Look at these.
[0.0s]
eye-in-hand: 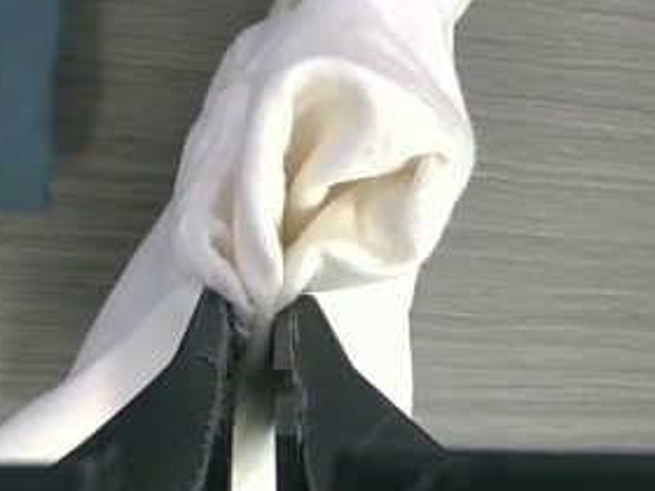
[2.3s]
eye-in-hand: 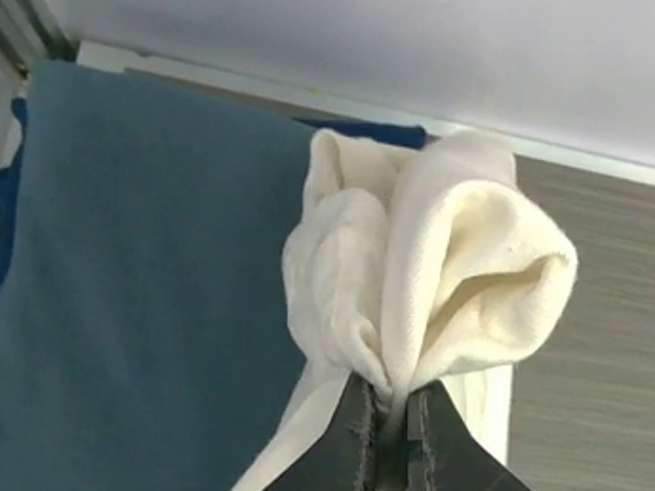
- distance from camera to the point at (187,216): 35.8 cm
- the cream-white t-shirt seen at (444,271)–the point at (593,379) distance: 31.5 cm
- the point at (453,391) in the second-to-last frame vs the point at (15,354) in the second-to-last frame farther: the point at (453,391) in the second-to-last frame
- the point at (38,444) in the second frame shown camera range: 33.6 cm
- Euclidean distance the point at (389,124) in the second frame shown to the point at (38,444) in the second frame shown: 23.4 cm
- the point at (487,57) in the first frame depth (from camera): 39.1 cm
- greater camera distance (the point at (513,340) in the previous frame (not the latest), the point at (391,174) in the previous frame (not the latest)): the point at (513,340) in the previous frame (not the latest)
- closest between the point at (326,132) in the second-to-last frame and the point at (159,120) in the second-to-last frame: the point at (326,132) in the second-to-last frame
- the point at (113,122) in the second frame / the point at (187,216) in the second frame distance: 5.6 cm
